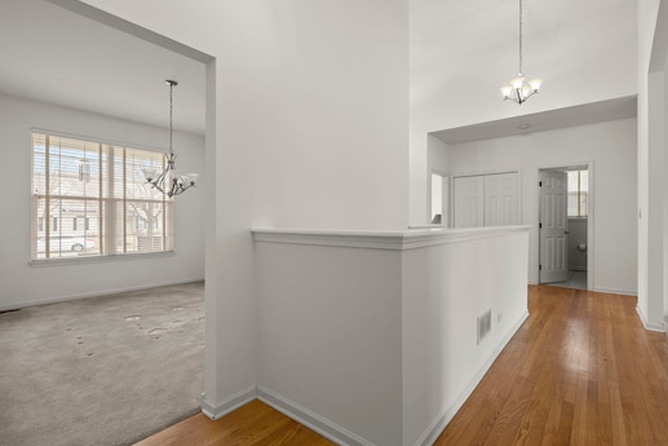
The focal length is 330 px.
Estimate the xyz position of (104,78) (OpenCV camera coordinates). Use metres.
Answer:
(-2.69, -1.71, 4.06)

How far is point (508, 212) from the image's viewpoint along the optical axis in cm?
575

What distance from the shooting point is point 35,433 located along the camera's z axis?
179 centimetres

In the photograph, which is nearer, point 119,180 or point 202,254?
point 119,180

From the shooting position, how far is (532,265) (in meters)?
5.43

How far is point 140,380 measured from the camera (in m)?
2.34

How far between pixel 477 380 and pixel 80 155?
5.99 m

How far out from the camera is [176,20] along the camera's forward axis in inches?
68.2

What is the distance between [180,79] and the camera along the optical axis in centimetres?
409

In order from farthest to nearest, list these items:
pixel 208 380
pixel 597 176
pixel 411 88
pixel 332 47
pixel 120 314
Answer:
pixel 411 88, pixel 597 176, pixel 120 314, pixel 332 47, pixel 208 380

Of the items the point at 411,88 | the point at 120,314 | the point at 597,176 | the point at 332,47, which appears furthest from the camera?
the point at 411,88

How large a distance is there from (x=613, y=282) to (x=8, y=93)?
28.9ft

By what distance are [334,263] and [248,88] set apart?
1223mm

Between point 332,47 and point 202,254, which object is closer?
point 332,47

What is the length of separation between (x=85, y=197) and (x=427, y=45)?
568cm

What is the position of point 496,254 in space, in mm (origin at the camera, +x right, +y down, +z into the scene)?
(1273, 241, 2479)

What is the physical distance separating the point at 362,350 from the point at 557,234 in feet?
18.7

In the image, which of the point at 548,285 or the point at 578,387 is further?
the point at 548,285

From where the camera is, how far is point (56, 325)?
3745mm

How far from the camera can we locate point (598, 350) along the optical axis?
2562 mm

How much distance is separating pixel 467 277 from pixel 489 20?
13.1 ft

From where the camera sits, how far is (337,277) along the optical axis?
64.0 inches

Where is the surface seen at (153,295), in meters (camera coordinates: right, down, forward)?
(-2.72, 1.10, 5.17)
